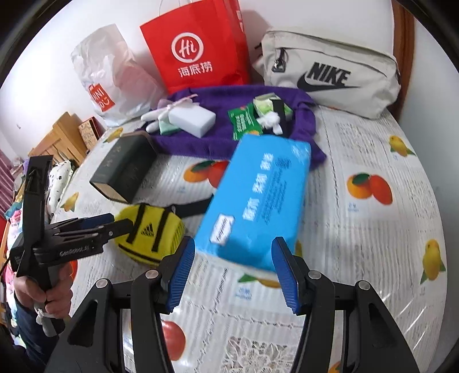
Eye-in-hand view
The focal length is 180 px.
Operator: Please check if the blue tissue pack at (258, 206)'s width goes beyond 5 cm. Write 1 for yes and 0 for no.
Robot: 1
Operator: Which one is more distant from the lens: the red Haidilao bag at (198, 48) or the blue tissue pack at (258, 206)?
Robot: red Haidilao bag
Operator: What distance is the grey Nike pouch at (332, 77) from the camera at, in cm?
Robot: 26.0
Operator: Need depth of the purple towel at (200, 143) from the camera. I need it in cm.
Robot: 26.5
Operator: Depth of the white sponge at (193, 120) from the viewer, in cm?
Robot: 29.6
